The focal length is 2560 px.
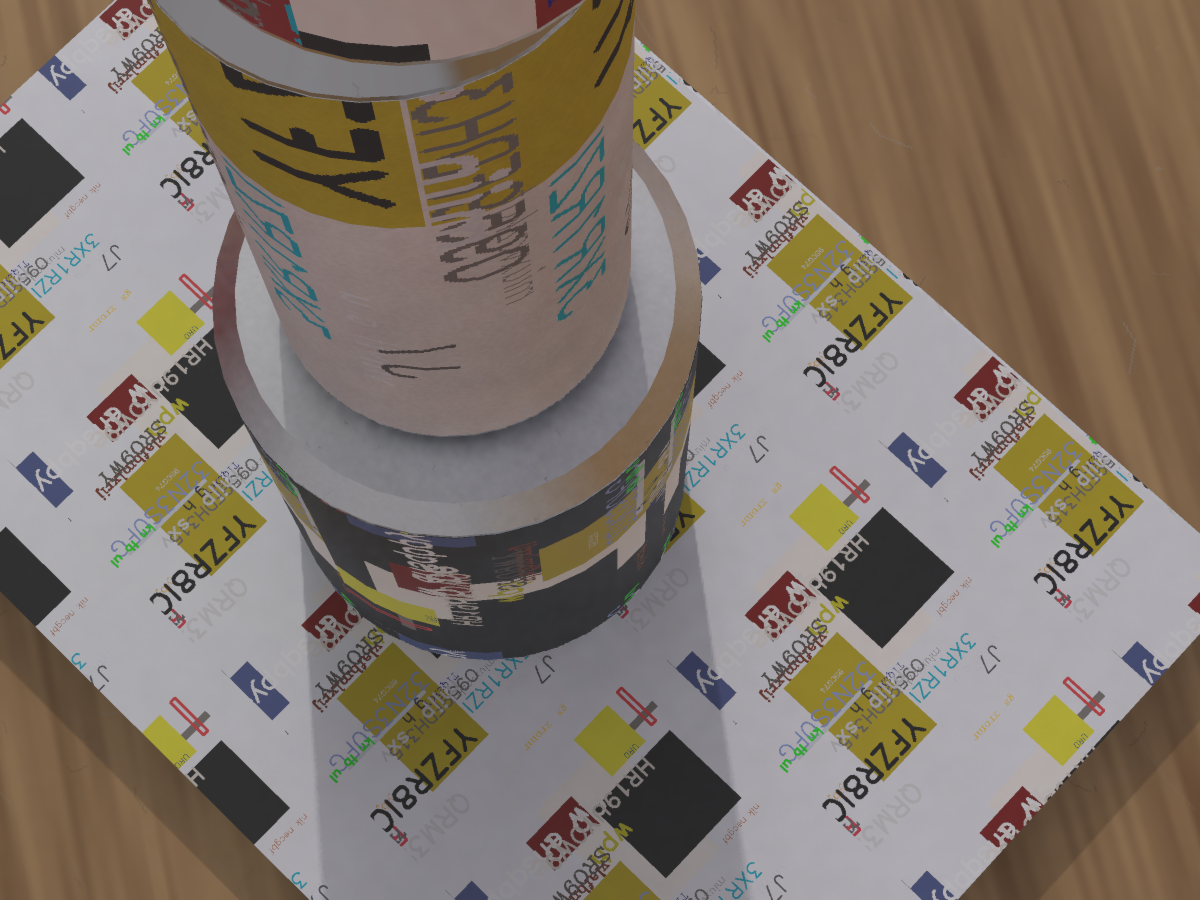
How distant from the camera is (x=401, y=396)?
1.158 ft

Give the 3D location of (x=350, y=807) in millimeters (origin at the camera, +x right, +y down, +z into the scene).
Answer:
(-46, 66, 472)

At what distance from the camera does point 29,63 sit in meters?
0.521

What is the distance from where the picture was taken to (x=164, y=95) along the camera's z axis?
0.509 metres

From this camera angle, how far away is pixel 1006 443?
0.489 metres

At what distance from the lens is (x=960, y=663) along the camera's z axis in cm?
47.8

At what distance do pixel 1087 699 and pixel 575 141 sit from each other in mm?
228

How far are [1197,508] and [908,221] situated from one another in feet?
0.263

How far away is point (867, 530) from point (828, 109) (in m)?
0.090

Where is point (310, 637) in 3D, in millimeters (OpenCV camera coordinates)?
(-54, 35, 480)

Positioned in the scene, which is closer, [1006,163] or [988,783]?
[988,783]

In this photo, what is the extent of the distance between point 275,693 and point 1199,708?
0.573 ft

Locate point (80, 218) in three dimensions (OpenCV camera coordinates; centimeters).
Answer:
(-10.2, -4.5, 50.2)

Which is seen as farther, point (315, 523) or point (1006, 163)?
point (1006, 163)

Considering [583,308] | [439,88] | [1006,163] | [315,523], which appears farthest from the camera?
[1006,163]

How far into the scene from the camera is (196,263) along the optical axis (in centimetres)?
50.0

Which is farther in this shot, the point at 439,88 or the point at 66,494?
the point at 66,494

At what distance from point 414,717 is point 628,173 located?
0.576 ft

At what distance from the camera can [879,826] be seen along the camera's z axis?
18.52 inches

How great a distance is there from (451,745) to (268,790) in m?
0.035

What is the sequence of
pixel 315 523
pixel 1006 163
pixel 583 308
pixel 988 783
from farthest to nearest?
pixel 1006 163 > pixel 988 783 > pixel 315 523 > pixel 583 308

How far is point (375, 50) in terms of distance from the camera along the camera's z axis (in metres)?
0.239

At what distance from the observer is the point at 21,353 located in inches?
19.49
